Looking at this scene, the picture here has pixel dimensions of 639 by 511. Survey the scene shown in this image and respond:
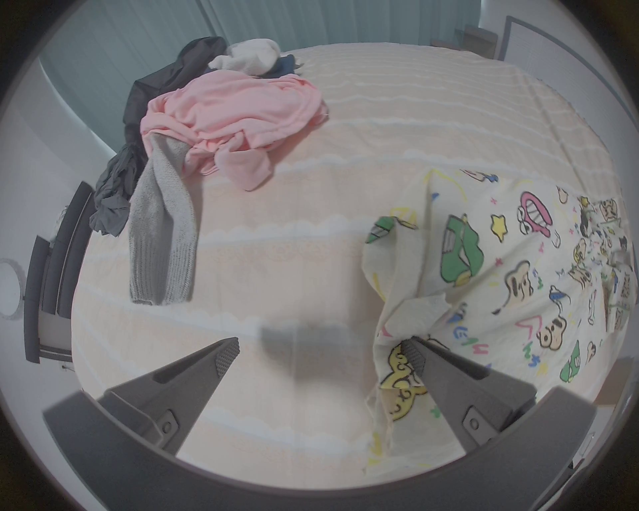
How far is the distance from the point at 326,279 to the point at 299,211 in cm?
6.5

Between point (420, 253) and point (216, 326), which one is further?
point (216, 326)

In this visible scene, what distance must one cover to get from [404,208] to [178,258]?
0.696ft

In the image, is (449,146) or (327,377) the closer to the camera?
(327,377)

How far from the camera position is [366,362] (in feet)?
0.32

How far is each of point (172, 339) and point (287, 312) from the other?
0.408 ft

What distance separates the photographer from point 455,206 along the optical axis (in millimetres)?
87

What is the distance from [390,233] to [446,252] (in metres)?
0.04

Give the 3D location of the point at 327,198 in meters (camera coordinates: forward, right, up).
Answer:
(0.145, 0.007, 0.049)

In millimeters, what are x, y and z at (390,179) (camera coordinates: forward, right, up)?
(141, 65, 69)

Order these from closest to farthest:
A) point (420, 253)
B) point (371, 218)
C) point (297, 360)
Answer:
point (420, 253), point (297, 360), point (371, 218)

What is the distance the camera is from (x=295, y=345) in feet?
0.36

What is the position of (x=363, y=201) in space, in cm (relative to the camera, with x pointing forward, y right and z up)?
(13.8, 3.8, 4.6)

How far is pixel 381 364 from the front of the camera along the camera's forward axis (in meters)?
0.08

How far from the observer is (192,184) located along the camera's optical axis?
0.20 meters

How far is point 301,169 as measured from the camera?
0.16m

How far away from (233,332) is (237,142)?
16.5cm

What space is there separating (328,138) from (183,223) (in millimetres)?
190

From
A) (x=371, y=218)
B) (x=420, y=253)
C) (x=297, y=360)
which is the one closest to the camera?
(x=420, y=253)

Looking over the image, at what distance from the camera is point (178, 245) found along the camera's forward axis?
0.500 feet

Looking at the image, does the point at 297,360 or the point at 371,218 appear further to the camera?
the point at 371,218

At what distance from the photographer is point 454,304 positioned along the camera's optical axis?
0.279 ft

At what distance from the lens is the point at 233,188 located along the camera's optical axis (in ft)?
0.57
